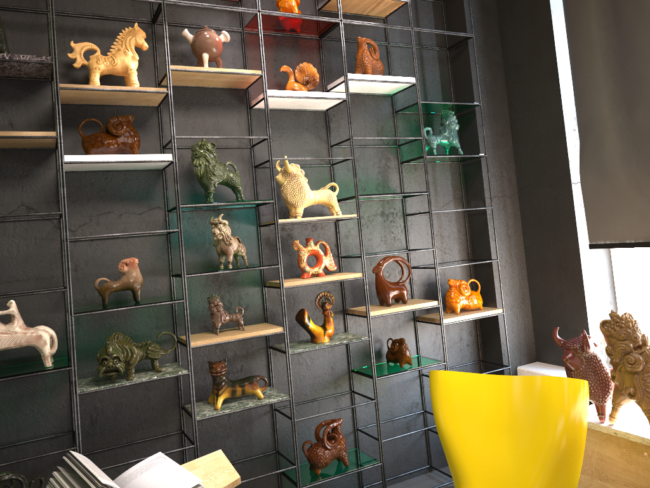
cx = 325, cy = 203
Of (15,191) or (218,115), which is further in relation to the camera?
(218,115)

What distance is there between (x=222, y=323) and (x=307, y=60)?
1.63m

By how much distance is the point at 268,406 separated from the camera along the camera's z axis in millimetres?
3078

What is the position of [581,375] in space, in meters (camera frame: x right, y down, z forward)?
(1.21, 0.81, 2.65)

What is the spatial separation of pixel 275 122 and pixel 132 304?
1296mm

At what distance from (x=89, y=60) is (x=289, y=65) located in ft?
3.72

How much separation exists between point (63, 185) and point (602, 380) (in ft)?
8.60

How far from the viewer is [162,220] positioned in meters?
2.92

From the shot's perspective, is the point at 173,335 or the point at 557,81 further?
the point at 557,81

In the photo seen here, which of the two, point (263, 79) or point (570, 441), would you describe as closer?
point (570, 441)

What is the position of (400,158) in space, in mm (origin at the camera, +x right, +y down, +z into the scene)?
(486, -289, 3628)

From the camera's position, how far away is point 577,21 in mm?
3347

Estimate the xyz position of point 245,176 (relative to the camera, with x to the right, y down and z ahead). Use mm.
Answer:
(-447, -147, 3147)

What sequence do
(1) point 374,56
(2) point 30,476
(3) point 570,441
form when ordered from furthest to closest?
(1) point 374,56 > (2) point 30,476 > (3) point 570,441

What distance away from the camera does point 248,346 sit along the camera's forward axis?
10.0 feet

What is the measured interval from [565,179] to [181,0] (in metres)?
2.51

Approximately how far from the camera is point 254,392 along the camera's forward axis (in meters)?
2.84

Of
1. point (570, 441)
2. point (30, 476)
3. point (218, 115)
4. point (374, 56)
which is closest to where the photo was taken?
point (570, 441)

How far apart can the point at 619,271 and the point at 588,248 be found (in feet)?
0.86

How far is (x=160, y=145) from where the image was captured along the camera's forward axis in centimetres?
294

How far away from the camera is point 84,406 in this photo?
105 inches

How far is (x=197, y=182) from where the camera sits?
119 inches

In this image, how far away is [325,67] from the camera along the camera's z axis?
3.45m
